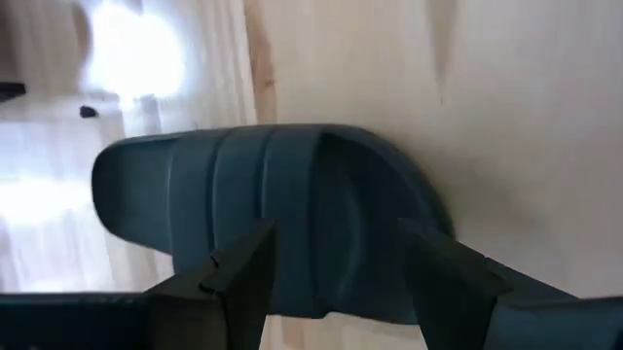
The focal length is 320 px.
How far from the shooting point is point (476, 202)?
0.15 meters

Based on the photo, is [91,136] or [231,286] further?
[91,136]

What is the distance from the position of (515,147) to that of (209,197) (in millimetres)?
136

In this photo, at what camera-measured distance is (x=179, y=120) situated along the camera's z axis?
0.741 ft

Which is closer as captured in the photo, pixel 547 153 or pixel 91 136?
pixel 547 153

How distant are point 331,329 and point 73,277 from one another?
11.81 inches

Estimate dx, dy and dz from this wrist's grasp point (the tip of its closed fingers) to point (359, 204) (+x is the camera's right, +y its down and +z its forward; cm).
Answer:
(0.9, -0.8, 2.1)

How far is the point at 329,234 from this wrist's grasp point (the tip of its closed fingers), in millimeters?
21

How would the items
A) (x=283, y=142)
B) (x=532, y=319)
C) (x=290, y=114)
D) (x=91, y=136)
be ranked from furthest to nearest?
(x=91, y=136) → (x=290, y=114) → (x=283, y=142) → (x=532, y=319)

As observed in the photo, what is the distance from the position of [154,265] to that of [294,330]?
5.43 inches

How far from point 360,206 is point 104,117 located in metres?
0.25

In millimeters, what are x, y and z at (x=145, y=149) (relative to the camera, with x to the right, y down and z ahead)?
(-104, -18, 193)

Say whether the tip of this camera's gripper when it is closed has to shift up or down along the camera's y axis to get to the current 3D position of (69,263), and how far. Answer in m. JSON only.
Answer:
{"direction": "down", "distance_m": 0.073}

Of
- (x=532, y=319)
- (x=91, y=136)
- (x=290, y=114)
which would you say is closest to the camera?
(x=532, y=319)

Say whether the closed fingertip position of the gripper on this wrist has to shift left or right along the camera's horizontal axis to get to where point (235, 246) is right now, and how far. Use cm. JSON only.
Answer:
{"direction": "left", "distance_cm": 3.0}

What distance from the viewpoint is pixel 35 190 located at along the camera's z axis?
33.9 cm

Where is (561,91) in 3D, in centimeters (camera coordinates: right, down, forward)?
(10.2, -3.5, 12.8)

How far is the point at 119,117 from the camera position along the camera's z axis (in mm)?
256

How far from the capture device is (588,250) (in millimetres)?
133

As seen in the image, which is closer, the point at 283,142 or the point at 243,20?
the point at 283,142

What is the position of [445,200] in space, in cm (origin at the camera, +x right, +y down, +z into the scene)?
(6.5, 1.1, 15.5)

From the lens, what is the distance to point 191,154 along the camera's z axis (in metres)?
0.14

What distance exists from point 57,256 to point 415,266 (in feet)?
1.32

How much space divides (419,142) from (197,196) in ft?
0.35

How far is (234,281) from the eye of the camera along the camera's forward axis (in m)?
0.06

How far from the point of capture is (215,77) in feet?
0.67

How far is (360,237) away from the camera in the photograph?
0.13m
